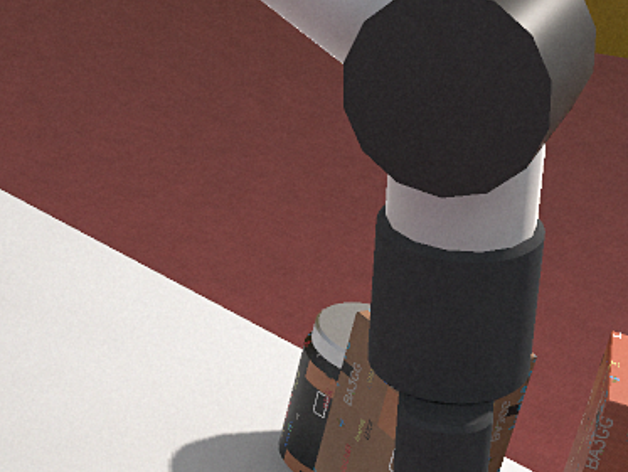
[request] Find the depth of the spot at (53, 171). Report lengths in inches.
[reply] approx. 115.7 in
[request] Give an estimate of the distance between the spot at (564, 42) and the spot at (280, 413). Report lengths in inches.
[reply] approx. 21.9 in
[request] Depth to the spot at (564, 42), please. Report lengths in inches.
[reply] approx. 24.9 in
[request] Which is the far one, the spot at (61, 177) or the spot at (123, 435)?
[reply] the spot at (61, 177)
